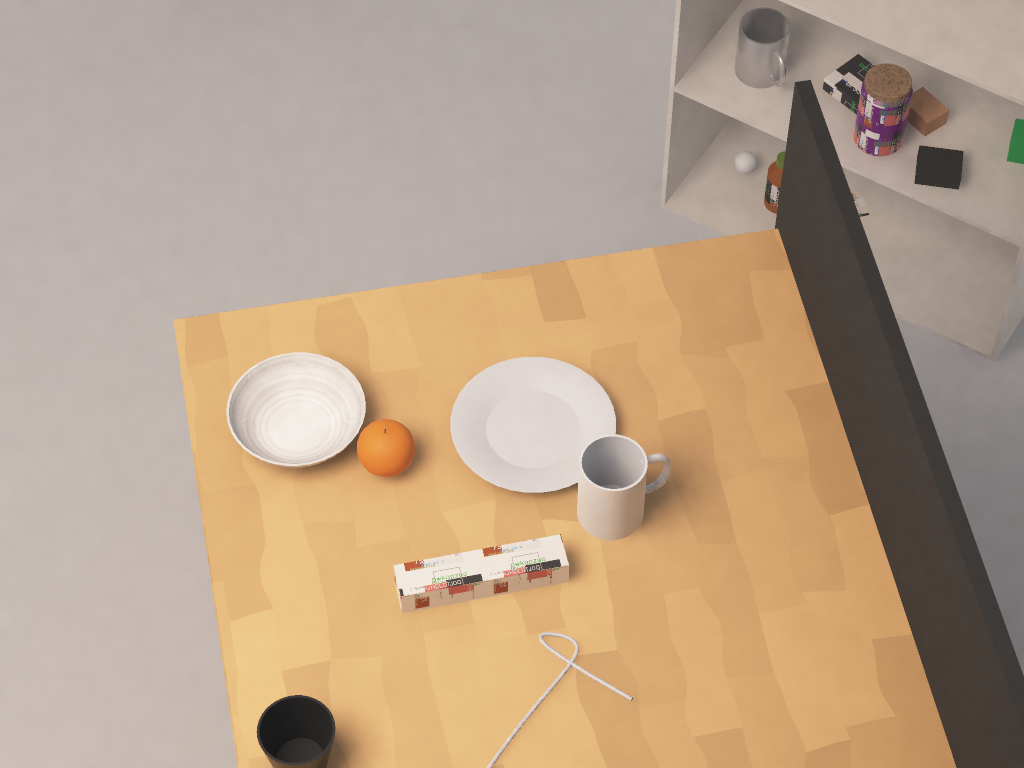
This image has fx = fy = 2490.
**Which one is closer to the lens, the plate at 529,423 or the spot at pixel 900,3, in this image?**
plate at 529,423

**Is the camera closer to the spot at pixel 244,295 than to the bowl at 296,409? Answer yes or no.**
no

**Which is at a greater distance from the camera, the spot at pixel 324,283 or the spot at pixel 738,278?**
spot at pixel 324,283

**I need to know if the spot at pixel 379,118 is closer than 220 cm to the camera. Answer yes or no.**
no

